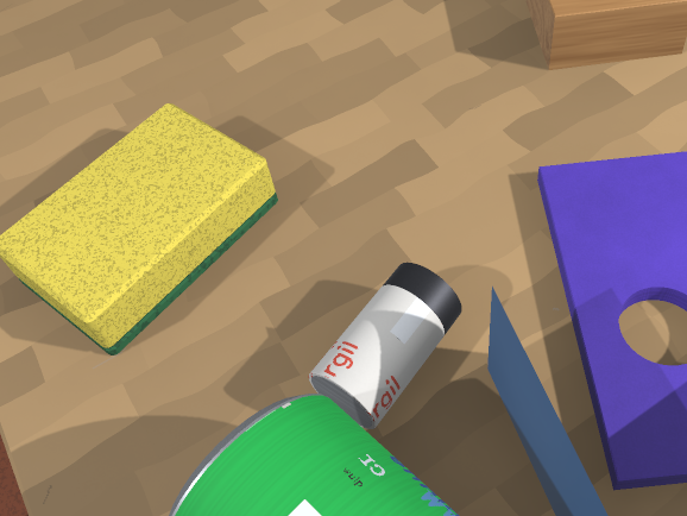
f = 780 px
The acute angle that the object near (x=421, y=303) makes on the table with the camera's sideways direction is 52°.
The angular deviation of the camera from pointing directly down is 35°.
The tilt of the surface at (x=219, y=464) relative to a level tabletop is 10°.
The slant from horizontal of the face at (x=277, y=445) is 14°.
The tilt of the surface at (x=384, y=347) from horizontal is 21°.
